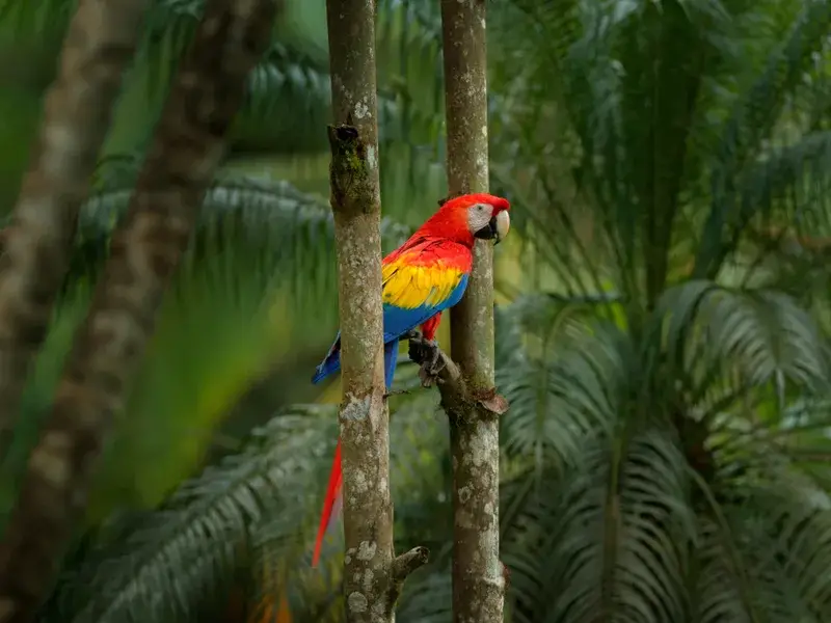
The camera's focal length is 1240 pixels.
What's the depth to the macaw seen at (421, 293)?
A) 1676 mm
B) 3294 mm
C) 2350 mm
C
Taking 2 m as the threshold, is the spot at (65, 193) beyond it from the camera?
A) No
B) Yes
B
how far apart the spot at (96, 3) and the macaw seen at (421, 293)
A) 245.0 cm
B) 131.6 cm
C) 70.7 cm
B
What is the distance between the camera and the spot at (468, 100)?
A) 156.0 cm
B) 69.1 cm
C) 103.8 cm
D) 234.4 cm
D
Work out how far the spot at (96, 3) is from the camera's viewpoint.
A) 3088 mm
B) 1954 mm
A
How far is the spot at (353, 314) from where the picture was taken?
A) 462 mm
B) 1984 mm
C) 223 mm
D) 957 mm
B
